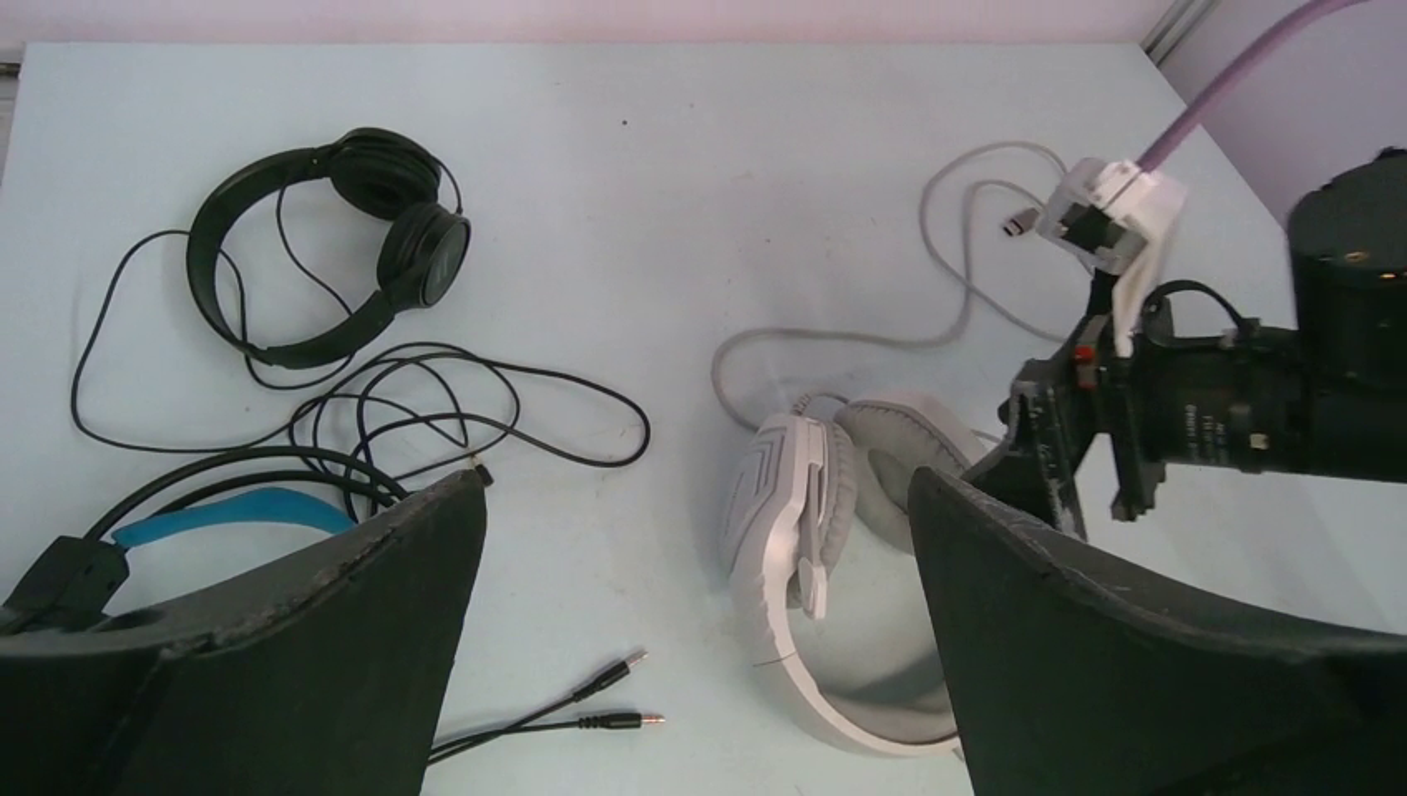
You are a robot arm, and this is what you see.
If the slim black headphones were pushed directly away from the centre of the photo, which way would it move in the image, left or right?
Answer: left
Cutting the print down the middle and keeping only the left piece, would you still have most of the slim black headphones?
Answer: yes
